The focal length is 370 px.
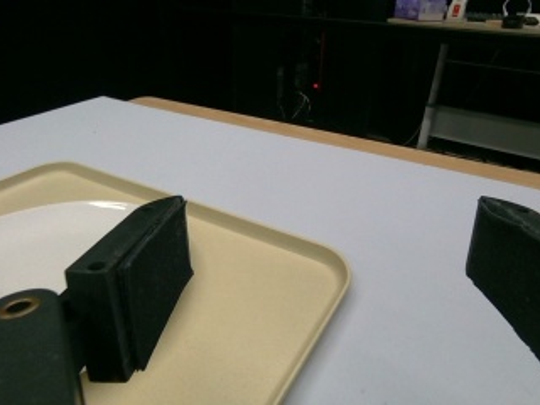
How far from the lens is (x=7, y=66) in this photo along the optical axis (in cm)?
105.3

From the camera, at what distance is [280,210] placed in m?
0.363

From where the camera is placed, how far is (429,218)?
13.59 inches

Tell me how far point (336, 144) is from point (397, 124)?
1.295m

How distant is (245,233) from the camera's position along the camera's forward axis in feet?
1.052

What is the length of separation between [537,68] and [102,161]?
1605 mm

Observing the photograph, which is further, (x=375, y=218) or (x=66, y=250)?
(x=375, y=218)

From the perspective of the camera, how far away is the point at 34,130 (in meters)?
0.552

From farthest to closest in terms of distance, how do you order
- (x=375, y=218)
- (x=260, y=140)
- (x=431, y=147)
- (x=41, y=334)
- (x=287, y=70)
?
(x=287, y=70)
(x=431, y=147)
(x=260, y=140)
(x=375, y=218)
(x=41, y=334)

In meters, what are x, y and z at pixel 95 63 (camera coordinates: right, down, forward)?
(-0.595, -0.477, 1.297)

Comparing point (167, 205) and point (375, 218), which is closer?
point (167, 205)

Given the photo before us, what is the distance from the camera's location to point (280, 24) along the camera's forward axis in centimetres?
125.0

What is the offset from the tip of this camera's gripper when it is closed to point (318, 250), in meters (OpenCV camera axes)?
(0.021, 0.032, 0.178)

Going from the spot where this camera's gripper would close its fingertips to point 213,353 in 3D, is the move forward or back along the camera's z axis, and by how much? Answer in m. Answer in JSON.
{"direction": "forward", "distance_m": 0.113}

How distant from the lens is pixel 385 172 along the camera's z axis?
1.397ft

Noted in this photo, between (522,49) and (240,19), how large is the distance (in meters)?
0.921

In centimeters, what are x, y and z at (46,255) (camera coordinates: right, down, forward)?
(-18.1, 4.3, 31.1)

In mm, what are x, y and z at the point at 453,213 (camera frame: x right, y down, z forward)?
(182, 11, 352)

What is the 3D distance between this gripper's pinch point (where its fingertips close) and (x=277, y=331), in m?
0.147

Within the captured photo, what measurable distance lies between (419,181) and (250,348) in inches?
11.11

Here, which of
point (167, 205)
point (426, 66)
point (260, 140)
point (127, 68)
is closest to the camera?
point (167, 205)

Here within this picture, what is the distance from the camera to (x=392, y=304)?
10.08 inches

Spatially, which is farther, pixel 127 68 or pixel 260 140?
pixel 127 68

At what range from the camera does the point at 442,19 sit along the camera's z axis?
113.6 cm

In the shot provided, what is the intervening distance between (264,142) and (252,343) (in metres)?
0.328

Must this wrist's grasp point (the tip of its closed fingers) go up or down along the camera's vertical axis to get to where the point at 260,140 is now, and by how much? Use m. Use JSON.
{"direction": "up", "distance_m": 0.092}

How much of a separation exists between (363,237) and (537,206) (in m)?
0.199
